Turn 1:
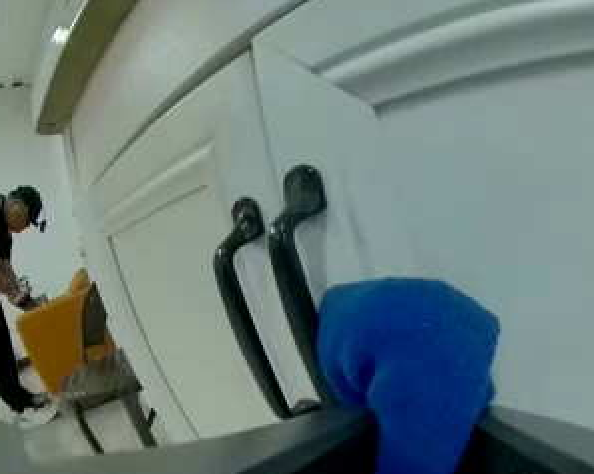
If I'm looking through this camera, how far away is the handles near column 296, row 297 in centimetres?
~10.6 cm.
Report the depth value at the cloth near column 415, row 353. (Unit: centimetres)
~7.9 cm.
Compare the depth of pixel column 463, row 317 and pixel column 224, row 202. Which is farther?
Pixel column 224, row 202.
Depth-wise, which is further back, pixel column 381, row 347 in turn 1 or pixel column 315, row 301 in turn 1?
Pixel column 315, row 301 in turn 1.
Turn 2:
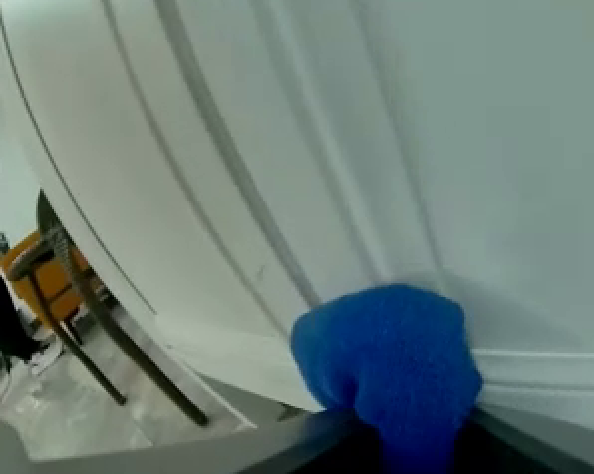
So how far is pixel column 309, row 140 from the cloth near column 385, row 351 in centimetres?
~6.3 cm.
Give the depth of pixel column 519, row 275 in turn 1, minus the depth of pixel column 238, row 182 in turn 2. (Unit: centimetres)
-2.9 cm.
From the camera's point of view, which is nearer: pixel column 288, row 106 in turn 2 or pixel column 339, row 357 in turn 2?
Pixel column 288, row 106 in turn 2.
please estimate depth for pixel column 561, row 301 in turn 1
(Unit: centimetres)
~6.7 cm.
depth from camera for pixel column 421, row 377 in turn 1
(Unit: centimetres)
~7.5 cm.
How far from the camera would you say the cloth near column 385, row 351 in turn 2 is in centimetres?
~8.3 cm.
